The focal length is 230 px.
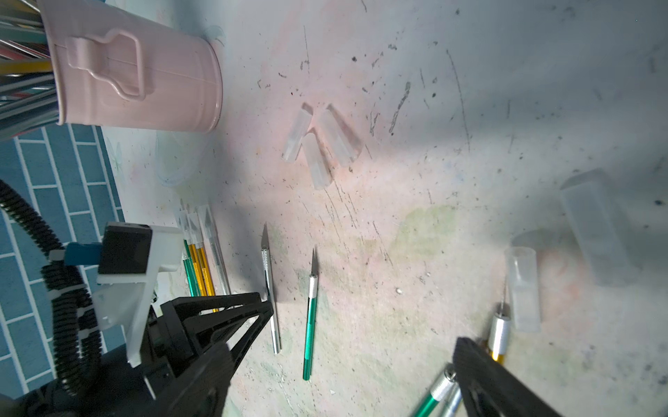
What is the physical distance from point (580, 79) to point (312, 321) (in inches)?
9.09

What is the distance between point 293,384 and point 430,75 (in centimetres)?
30.8

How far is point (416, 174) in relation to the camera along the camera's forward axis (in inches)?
5.74

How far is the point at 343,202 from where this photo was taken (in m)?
0.182

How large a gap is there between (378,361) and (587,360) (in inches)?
4.93

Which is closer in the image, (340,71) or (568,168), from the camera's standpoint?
(568,168)

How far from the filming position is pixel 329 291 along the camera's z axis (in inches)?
8.22

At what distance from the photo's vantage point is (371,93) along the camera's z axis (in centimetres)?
15.3

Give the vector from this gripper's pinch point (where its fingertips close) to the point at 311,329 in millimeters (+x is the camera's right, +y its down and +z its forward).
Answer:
(-25, 52, 132)

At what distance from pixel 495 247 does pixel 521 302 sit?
0.090ft

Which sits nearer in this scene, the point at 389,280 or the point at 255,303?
the point at 389,280

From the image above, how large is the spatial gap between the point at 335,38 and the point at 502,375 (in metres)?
0.190

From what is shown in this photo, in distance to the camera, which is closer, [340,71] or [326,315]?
[340,71]

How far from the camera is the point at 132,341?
0.155 m

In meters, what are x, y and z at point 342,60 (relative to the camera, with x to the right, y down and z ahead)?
(0.004, -0.100, 0.161)

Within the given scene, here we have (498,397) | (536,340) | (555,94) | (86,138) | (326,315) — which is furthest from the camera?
(86,138)

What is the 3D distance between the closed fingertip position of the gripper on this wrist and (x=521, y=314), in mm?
97

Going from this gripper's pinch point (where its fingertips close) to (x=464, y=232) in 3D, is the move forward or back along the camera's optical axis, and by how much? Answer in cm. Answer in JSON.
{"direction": "forward", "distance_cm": 4.1}

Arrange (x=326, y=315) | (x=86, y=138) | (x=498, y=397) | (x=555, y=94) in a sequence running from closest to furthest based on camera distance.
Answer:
(x=498, y=397) → (x=555, y=94) → (x=326, y=315) → (x=86, y=138)

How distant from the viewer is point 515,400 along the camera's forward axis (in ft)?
0.209

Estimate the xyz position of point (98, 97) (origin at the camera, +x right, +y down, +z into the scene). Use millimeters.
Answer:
(-184, -85, 181)

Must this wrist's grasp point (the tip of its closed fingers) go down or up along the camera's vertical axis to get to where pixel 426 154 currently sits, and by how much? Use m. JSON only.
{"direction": "up", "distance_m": 0.085}

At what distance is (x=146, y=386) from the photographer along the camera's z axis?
0.157m

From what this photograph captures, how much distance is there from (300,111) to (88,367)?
0.690 ft

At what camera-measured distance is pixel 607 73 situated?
0.094 m

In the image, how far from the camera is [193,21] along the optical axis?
25.4 cm

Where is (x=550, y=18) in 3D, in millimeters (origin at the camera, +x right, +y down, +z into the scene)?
(92, -79, 101)
